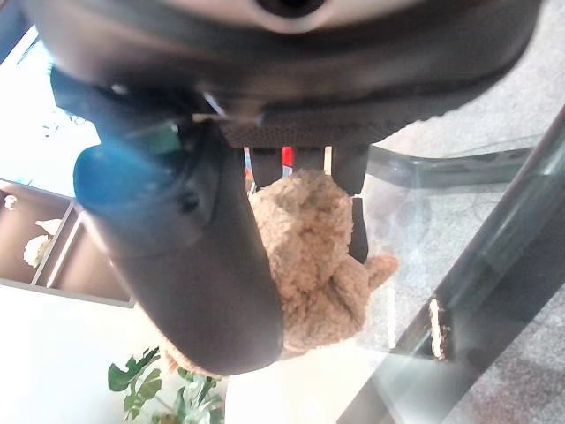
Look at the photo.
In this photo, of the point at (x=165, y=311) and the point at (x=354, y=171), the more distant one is the point at (x=354, y=171).
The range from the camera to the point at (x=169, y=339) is 0.076 metres.
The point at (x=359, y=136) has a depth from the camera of 0.073 metres.
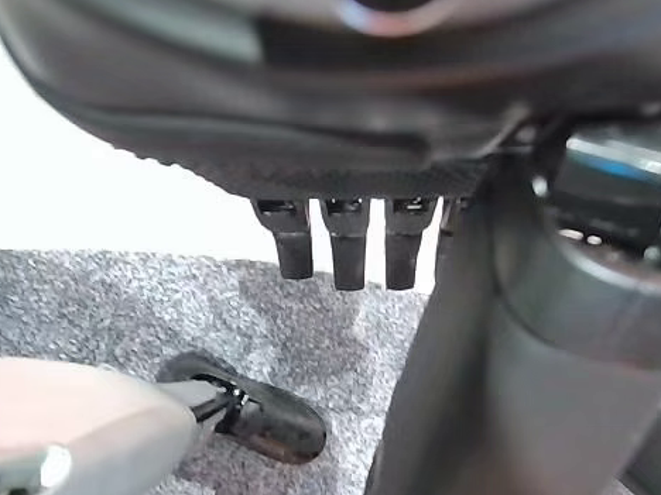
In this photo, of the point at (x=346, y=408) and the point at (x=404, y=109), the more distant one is the point at (x=346, y=408).
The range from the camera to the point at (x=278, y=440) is 0.437 metres.
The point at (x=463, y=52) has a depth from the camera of 0.048 metres.
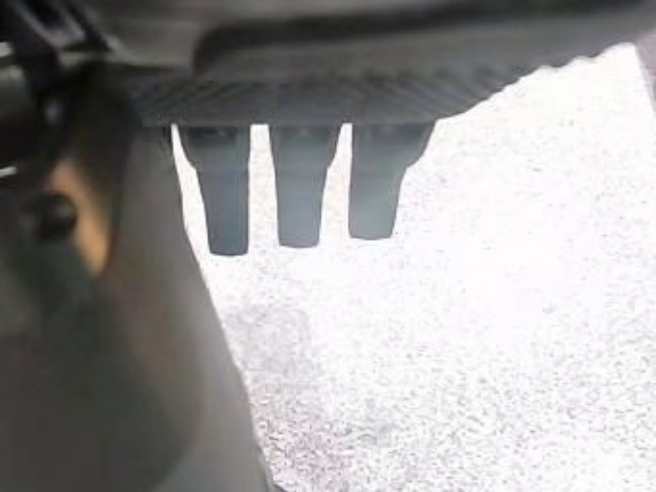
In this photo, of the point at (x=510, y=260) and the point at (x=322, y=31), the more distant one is the point at (x=510, y=260).
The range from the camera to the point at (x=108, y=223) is 0.058 metres.
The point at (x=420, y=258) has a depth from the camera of 0.645 metres.
